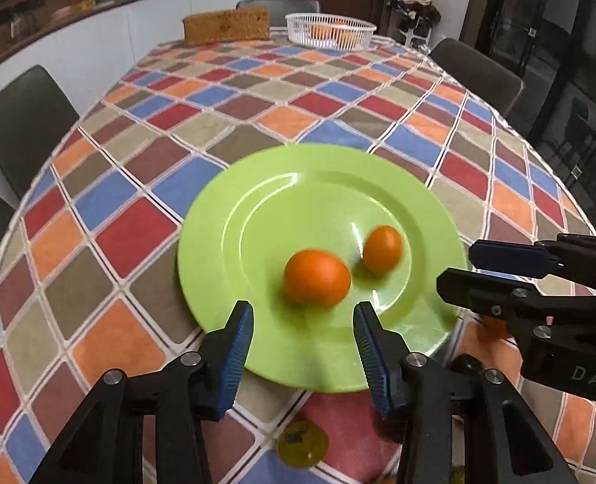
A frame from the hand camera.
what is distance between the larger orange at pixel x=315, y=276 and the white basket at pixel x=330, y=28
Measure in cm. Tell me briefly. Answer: Roughly 68.2 centimetres.
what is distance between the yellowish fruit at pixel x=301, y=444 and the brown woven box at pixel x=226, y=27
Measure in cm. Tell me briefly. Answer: Roughly 87.9 centimetres.
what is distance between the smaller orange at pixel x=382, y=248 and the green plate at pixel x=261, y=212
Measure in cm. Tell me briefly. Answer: Roughly 10.1 centimetres.
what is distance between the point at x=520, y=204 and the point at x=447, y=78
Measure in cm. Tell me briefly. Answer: Roughly 50.2 centimetres.
